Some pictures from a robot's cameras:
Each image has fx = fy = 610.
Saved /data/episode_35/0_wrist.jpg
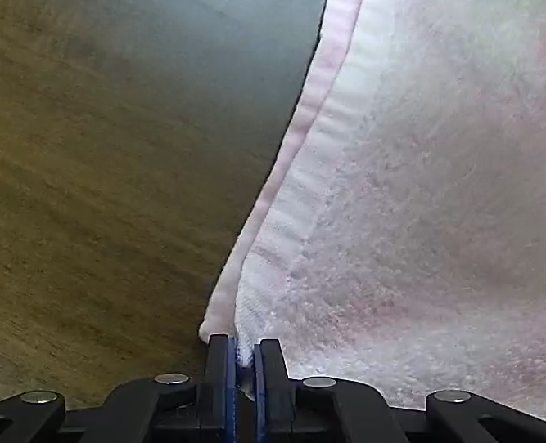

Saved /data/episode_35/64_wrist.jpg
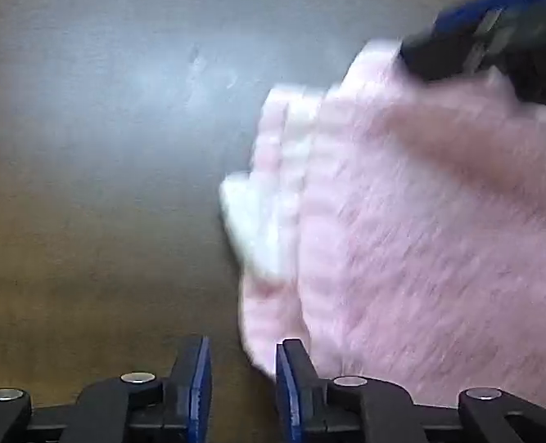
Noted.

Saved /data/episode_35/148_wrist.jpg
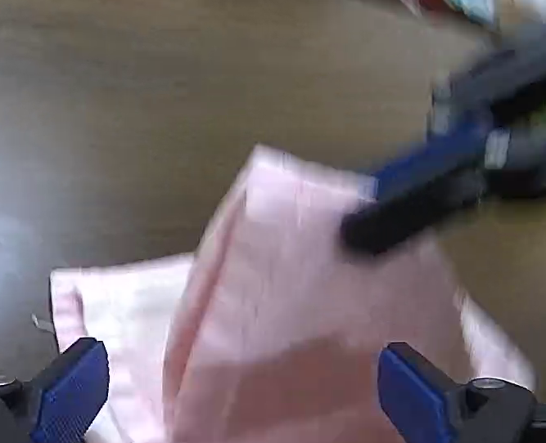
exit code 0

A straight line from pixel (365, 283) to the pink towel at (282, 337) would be 0.027 m long.
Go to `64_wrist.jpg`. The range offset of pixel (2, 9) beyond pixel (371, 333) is 0.081 m.
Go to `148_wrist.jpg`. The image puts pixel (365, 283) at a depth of 0.167 m.
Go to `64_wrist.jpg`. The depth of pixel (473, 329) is 0.169 m.
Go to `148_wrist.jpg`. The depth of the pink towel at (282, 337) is 0.166 m.
